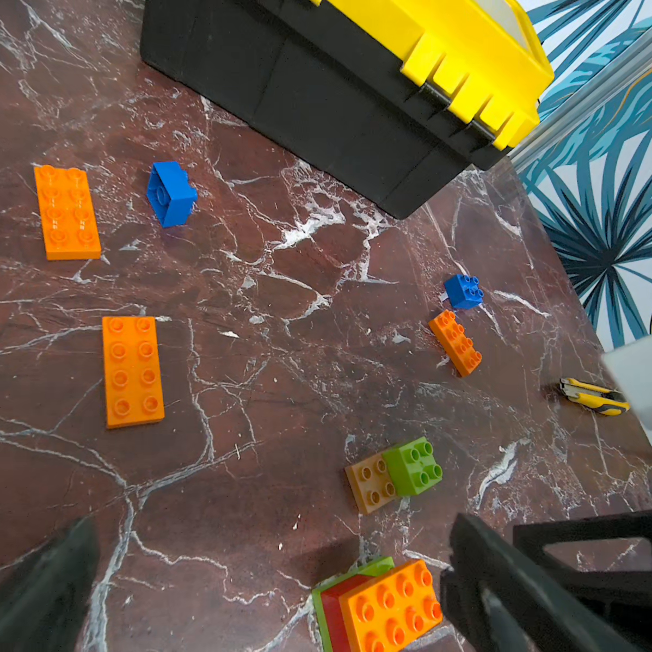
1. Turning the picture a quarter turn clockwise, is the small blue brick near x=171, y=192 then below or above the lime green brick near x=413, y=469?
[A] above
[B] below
A
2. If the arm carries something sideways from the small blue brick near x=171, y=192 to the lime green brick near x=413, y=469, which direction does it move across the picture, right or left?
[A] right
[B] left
A
